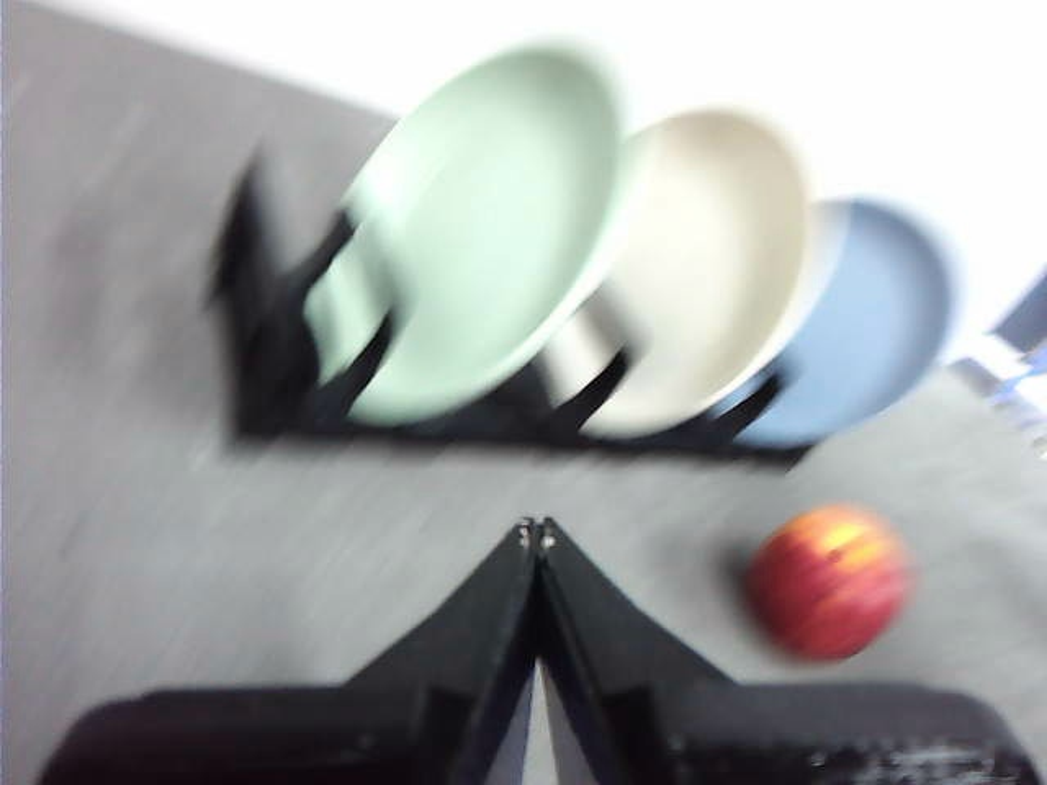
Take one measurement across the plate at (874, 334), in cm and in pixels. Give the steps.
Actual span ≈ 15.5 cm
Edges: (826, 435), (904, 215)
Span in the image = √((904 - 826)² + (435 - 215)²) = 233 px
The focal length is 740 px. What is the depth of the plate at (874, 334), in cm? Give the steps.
Distance from the camera = focal length · actual span / span in the image = 740 · 15.5 / 233 = 49.2 cm
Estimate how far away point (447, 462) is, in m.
0.396
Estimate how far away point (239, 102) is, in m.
0.613
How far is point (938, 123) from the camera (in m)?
1.052
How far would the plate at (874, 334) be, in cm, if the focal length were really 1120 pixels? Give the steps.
Distance from the camera = focal length · actual span / span in the image = 1120 · 15.5 / 233 = 74.5 cm
